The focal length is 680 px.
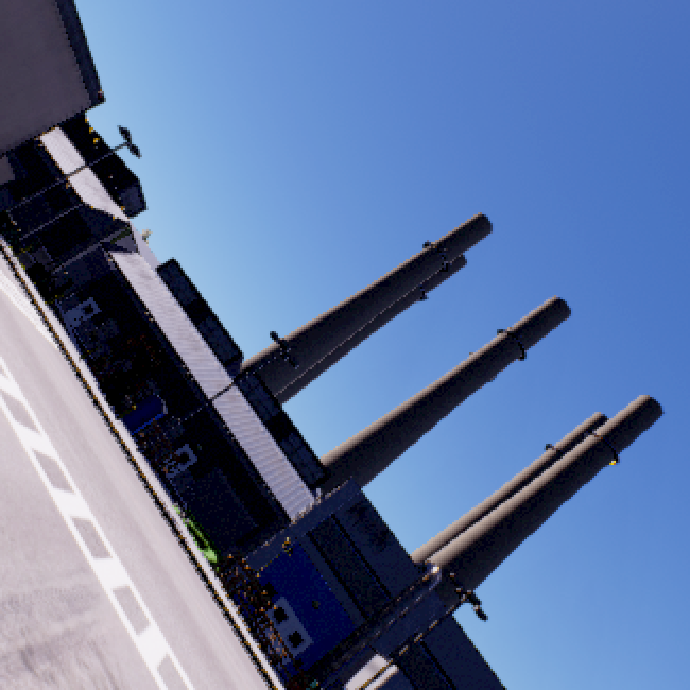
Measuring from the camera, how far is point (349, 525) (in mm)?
44339

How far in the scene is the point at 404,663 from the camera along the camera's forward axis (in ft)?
141

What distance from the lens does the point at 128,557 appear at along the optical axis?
15.0m

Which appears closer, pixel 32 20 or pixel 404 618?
pixel 32 20

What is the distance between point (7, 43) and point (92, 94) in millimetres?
1742

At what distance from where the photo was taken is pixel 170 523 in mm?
30789

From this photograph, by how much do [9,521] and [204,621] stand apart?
50.2 feet

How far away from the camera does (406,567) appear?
1741 inches

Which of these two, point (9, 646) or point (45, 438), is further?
point (45, 438)

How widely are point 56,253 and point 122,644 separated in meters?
43.1

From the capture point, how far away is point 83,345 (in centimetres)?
4997

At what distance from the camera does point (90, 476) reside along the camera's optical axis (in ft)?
54.6

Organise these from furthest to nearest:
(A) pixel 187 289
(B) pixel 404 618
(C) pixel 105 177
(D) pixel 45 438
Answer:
(A) pixel 187 289
(C) pixel 105 177
(B) pixel 404 618
(D) pixel 45 438

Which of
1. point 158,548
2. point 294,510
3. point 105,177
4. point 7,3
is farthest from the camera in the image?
point 105,177

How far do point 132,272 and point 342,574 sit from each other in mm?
25597

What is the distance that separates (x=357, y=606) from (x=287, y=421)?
54.7 ft

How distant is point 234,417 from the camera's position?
1907 inches

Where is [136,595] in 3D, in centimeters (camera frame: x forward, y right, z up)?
(1332, -411, -477)

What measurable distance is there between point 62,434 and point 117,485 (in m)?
5.33

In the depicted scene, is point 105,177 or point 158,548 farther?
point 105,177

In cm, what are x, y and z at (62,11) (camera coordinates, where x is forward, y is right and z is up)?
(765, -353, 415)

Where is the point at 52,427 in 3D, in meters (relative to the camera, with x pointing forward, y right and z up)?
(15.39, -6.91, -1.90)

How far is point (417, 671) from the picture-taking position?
42.9 meters
